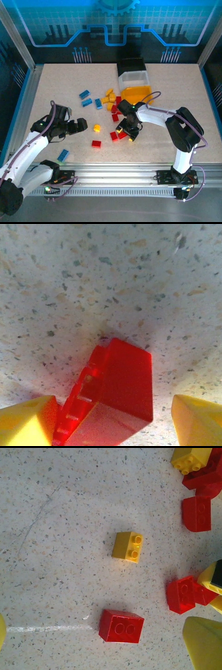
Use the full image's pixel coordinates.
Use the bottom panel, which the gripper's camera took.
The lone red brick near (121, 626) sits 12.9 centimeters from the gripper's fingertips.
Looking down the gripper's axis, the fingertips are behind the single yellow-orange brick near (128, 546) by 11.3 centimeters.
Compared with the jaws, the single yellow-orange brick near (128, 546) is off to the right.
